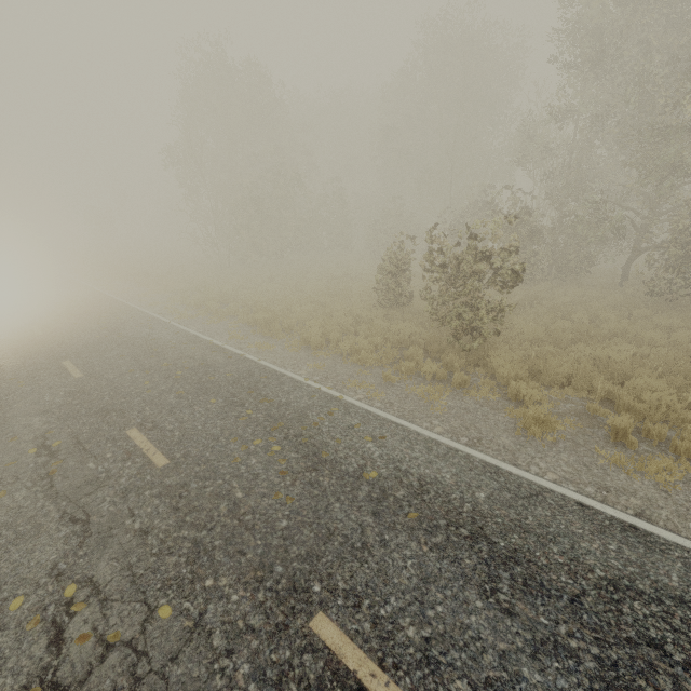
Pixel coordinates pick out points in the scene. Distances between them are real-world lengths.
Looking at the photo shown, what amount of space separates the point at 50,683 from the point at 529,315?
14.7 metres

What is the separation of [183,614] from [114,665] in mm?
609

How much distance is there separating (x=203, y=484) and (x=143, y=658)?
2.17m

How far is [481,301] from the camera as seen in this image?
9727 millimetres

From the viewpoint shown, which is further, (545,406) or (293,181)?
(293,181)

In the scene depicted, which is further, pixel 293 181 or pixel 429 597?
pixel 293 181

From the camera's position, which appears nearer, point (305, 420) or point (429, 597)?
point (429, 597)

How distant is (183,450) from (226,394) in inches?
77.8

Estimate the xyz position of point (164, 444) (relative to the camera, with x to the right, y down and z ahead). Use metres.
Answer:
(-3.20, 1.75, 6.12)

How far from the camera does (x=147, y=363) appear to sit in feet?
30.9

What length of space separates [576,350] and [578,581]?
7778 millimetres

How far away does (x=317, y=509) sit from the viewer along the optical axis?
4.75 m

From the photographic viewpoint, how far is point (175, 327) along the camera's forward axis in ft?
41.2

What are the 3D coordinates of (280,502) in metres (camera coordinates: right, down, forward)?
(-0.92, 2.21, 4.86)

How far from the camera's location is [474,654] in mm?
3178

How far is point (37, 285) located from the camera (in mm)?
19922

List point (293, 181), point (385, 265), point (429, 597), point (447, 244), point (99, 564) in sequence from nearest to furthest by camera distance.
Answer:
point (429, 597)
point (99, 564)
point (447, 244)
point (385, 265)
point (293, 181)

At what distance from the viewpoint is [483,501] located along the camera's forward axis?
4.89 metres

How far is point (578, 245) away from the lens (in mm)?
17125

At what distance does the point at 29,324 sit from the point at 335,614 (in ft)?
50.5

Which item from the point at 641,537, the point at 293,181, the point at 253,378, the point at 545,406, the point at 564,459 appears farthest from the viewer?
the point at 293,181

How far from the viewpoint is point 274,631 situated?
3385 millimetres

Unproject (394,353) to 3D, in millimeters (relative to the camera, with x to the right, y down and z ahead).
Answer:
(1371, 226, 9641)
